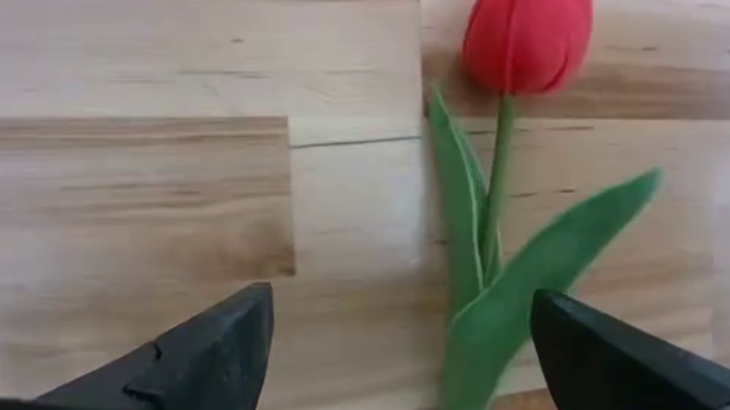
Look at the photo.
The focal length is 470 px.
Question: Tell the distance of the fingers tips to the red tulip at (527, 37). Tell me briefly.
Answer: Around 0.08 meters to the red tulip at (527, 37).

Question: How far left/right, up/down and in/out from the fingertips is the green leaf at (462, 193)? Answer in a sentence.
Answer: You'd move 0.02 meters to the right, 0.02 meters up and 0.04 meters forward.

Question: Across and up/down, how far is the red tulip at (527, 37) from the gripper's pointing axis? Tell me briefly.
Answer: It's 0.03 meters to the right and 0.06 meters up.

